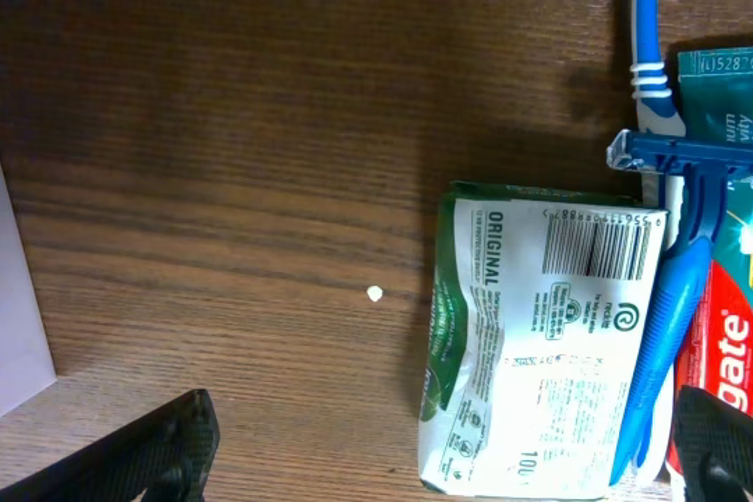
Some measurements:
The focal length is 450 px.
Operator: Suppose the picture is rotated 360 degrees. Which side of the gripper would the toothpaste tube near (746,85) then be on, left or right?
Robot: right
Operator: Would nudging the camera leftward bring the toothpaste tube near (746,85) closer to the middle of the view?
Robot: no
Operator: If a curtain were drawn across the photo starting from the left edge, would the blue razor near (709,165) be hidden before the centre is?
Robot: no
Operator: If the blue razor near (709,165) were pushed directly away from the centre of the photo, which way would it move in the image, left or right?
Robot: right
